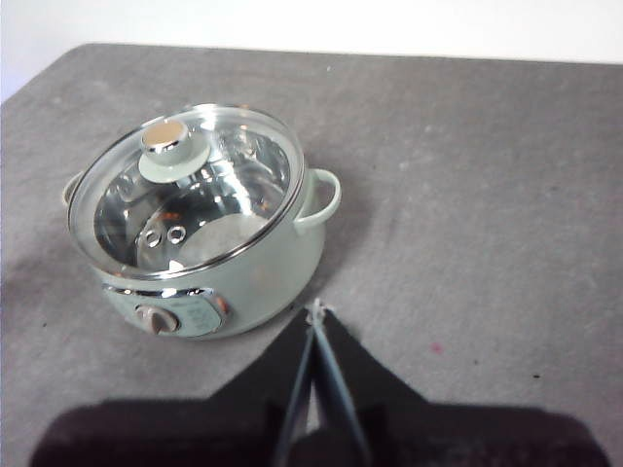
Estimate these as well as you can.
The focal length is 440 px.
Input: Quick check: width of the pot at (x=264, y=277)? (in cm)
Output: I'd put it at 23.8 centimetres.
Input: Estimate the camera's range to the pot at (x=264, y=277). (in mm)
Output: The depth is 407 millimetres.
